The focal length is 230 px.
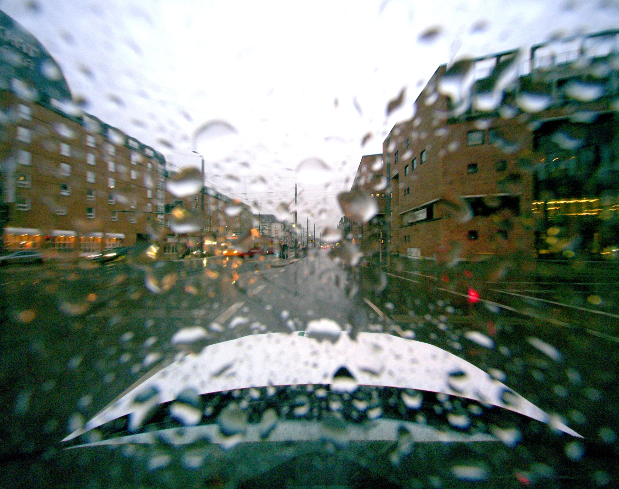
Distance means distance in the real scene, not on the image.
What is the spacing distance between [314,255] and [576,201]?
23138 mm

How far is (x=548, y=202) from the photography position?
21190 mm

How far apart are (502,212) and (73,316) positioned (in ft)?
104

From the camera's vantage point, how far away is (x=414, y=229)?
30.4 meters

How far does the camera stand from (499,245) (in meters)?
22.3

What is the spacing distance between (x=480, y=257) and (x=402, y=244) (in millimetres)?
13502

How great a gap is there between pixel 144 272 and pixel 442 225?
28874 mm

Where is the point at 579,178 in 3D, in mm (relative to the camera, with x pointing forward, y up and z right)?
(19881, 5469, 22772)

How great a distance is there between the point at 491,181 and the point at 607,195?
25.6ft

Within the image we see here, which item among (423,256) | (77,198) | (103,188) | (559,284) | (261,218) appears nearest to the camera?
(261,218)

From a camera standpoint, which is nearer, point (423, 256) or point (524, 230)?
point (524, 230)

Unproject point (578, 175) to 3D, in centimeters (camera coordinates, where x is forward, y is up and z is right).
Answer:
(1988, 575, 2277)

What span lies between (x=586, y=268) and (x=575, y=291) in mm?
5658

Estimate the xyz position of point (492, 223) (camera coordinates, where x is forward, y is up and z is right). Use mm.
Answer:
(22441, 1873, 17299)

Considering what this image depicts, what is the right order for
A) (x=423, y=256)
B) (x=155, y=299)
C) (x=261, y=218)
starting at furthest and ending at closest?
(x=423, y=256) → (x=261, y=218) → (x=155, y=299)

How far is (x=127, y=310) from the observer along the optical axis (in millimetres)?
5406

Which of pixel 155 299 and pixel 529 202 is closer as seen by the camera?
pixel 155 299

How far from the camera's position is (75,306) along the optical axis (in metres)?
5.75

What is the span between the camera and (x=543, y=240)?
70.3ft

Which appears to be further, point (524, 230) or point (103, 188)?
point (103, 188)

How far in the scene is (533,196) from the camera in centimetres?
2152

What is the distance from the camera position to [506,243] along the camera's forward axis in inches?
868

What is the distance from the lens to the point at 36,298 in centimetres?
675
